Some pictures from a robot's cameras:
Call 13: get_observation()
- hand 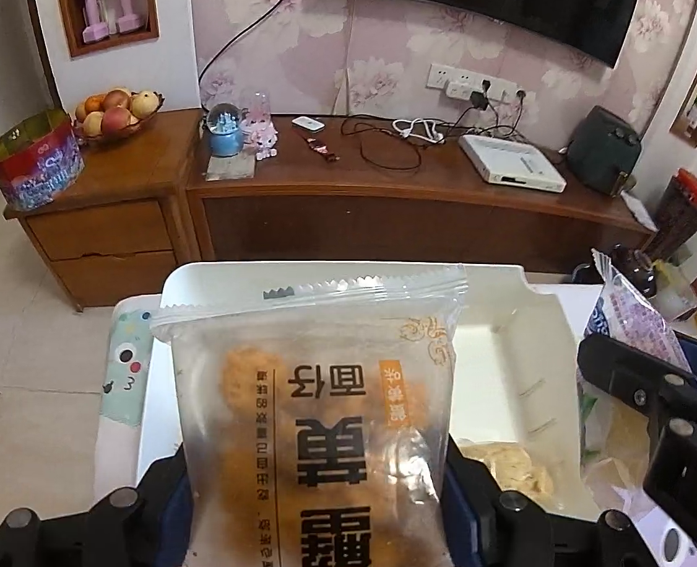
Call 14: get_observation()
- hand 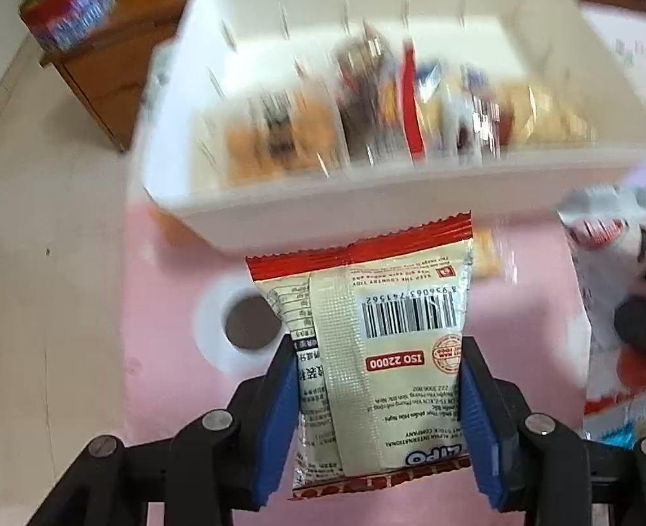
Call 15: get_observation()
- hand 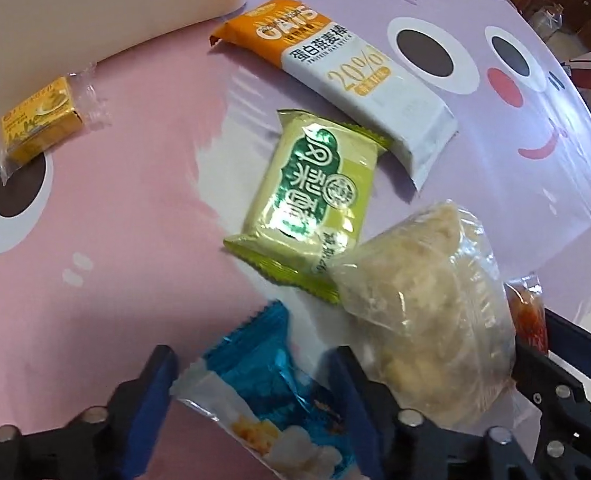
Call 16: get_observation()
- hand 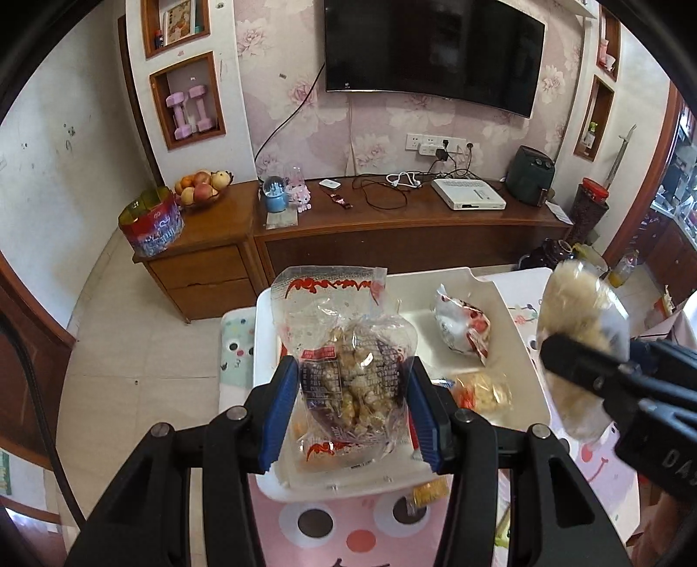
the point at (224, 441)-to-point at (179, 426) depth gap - 788 mm
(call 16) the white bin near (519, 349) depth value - 277 mm
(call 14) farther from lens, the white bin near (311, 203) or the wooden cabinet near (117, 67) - The wooden cabinet
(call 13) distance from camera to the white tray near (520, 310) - 333 mm
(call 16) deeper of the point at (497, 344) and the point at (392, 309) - The point at (392, 309)
